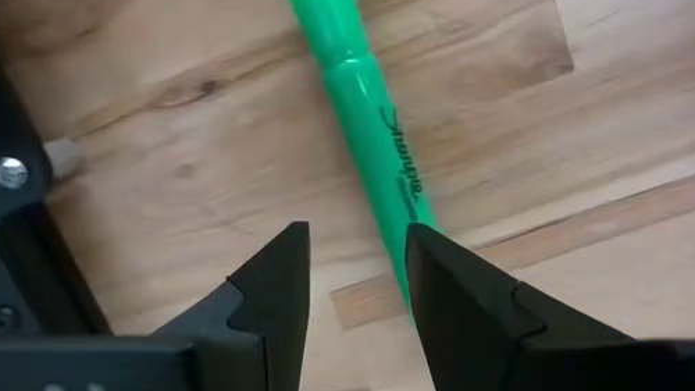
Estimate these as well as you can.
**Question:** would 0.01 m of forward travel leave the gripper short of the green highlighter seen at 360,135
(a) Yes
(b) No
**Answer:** a

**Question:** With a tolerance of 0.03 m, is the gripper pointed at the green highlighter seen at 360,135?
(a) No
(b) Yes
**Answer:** b

